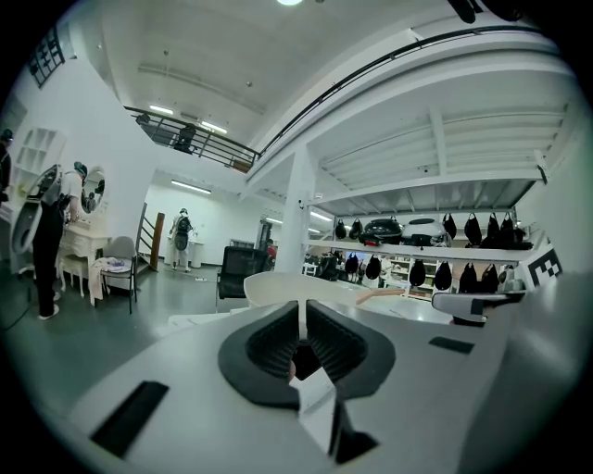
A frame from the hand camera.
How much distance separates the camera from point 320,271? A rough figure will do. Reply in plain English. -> 1.7 m.
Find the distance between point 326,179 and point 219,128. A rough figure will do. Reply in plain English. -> They're about 5.5 m apart.
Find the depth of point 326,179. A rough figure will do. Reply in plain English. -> 2.6 m.
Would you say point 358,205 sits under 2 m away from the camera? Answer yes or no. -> Yes
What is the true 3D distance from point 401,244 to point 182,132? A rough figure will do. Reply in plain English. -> They're about 5.0 m apart.
